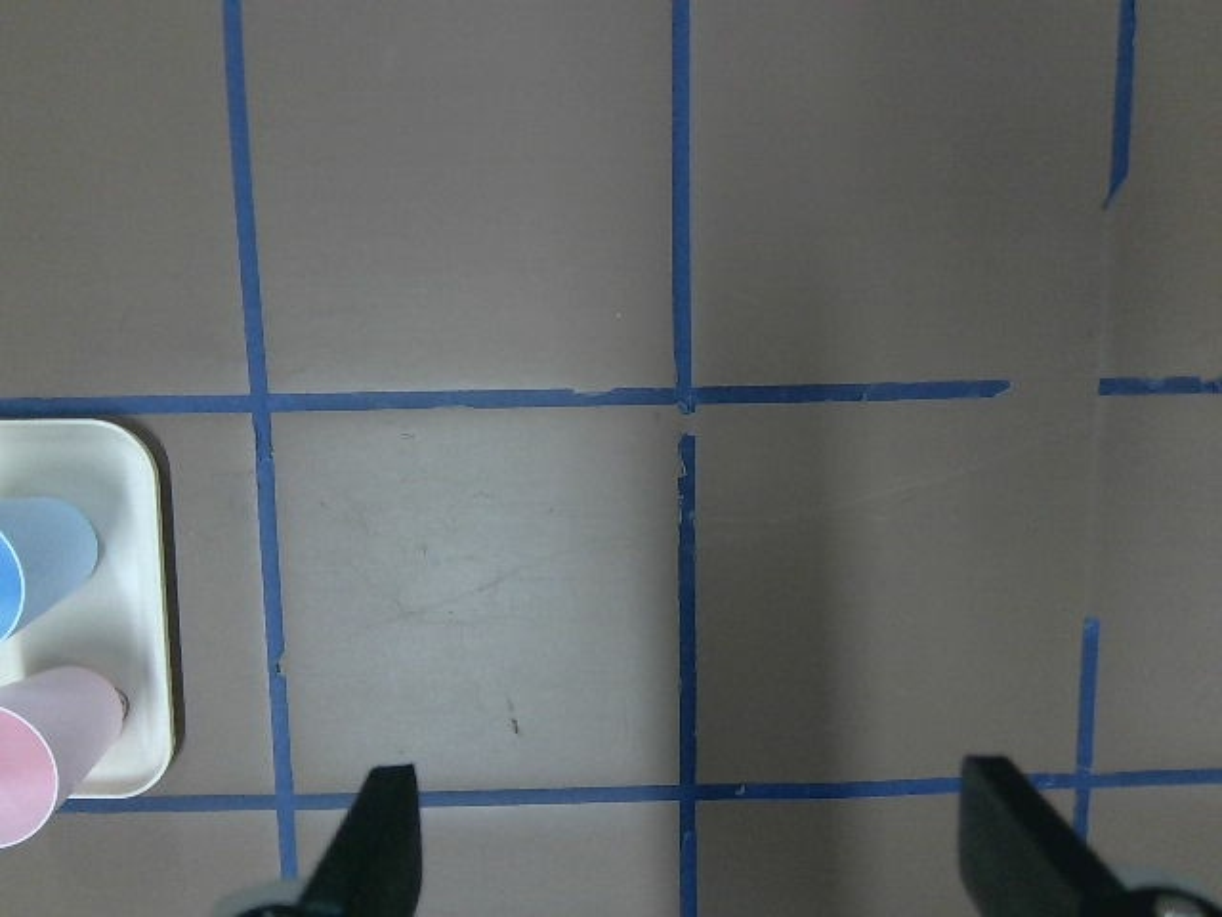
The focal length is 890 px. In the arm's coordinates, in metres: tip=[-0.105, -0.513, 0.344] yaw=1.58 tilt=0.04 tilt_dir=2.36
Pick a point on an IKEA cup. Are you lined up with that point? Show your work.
IKEA cup: at (48, 543)
Going straight down, the gripper lands at: (627, 509)
Error right in the picture ≈ -0.300 m
Error up in the picture ≈ -0.003 m
Picture right, in the arm's axes = (cos(yaw), sin(yaw)) = (cos(1.58), sin(1.58)) = (-0.009, 1.000)
Picture up, in the arm's axes = (-sin(yaw), cos(yaw)) = (-1.000, -0.009)
Move = error right × picture right + error up × picture up = -0.300 × (-0.009, 1.000) + (-0.003) × (-1.000, -0.009) = (0.006, -0.300) m
New position = tip + move = (-0.105, -0.513) + (0.006, -0.300) = (-0.099, -0.813) m
Length of the move = √(0.006² + (-0.300)²) = 0.300 m
Lined up (within 0.02 m)? 0.300 ≥ 0.02, so no
